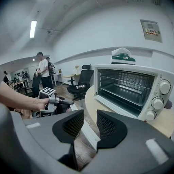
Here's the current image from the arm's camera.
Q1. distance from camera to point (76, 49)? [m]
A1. 1.58 m

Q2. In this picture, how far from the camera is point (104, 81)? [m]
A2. 0.41 m

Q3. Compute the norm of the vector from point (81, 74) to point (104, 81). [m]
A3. 1.44 m

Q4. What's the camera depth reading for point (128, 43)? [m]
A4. 0.67 m

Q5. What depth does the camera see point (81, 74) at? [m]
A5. 1.75 m

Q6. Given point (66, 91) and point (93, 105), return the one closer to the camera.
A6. point (93, 105)

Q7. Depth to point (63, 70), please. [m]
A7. 2.79 m

